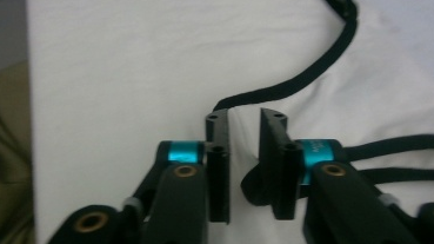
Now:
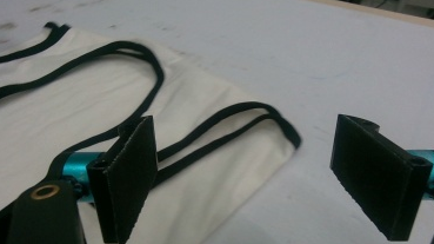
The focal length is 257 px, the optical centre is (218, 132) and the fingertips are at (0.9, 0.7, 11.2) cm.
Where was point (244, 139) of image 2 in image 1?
out of view
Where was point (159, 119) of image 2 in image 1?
[336, 100]
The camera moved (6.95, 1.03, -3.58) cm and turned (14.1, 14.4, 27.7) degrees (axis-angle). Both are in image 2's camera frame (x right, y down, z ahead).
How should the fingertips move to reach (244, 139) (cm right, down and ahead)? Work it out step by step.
In image 1: out of view, so can't triangulate
Depth ≈ 19.4 cm
Right of the camera = (x − centre x) × depth ÷ focal length = (244 − 218) × 19.4 ÷ 257 = 2.0 cm
Down from the camera = (y − centre y) × depth ÷ focal length = (139 − 132) × 19.4 ÷ 257 = 0.5 cm
From the fingertips = (right, down, depth) − fingertips = (2.0, 0.5, 19.4) − (0.9, 0.7, 11.2) = (1.1, -0.2, 8.2) cm
Between the fingers? no
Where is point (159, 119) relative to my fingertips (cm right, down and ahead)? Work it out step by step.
In image 1: (336, 100)
Lens distortion: small
With the camera's turn undone = (336, 100) rotated by (-14.1, -14.4, -27.7) degrees = (254, 129)
Parallax in x = 254 − 159 = 95 px
Pixels from centre = 254 − 218 = 36 px
Depth = (focal length × move right − pixels from centre × move ahead) ÷ parallax = (257 × 6.95 − 36 × (-3.58)) ÷ 95 = (1786.15 − (-128.88)) ÷ 95 = 1915.03 ÷ 95 = 20.2 cm
Right of the camera = (x − centre x) × depth ÷ focal length = (159 − 218) × 20.2 ÷ 257 = -4.6 cm
Down from the camera = (y − centre y) × depth ÷ focal length = (119 − 132) × 20.2 ÷ 257 = -1.0 cm
From the fingertips = (right, down, depth) − fingertips = (-4.6, -1.0, 20.2) − (0.9, 0.7, 11.2) = (-5.5, -1.7, 9.0) cm
Between the fingers? no
